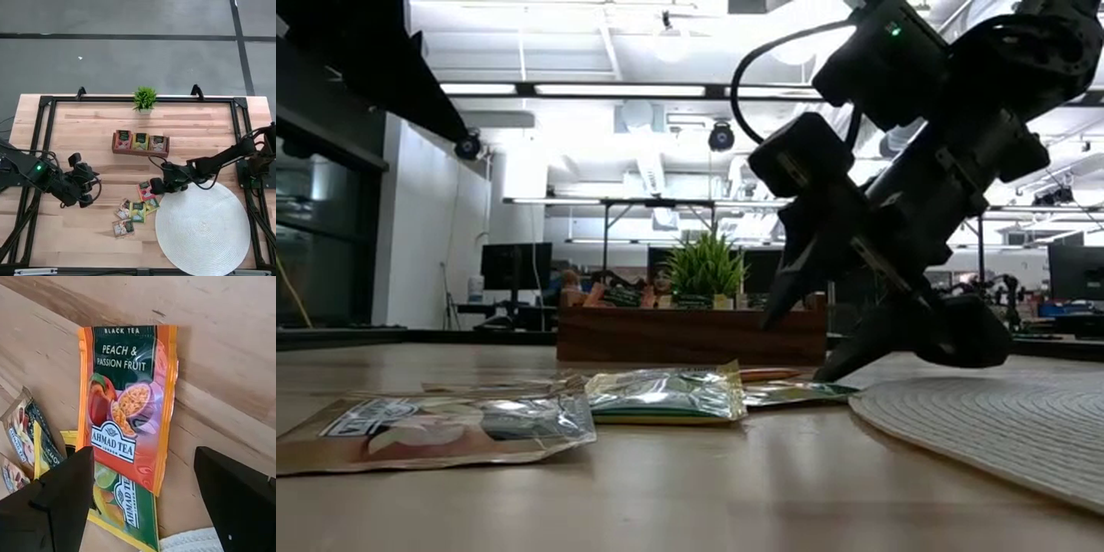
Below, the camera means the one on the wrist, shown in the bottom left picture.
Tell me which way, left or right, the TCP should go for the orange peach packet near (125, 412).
The orange peach packet near (125, 412)? left.
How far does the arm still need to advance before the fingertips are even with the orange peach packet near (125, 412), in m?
Estimated 0.02 meters.
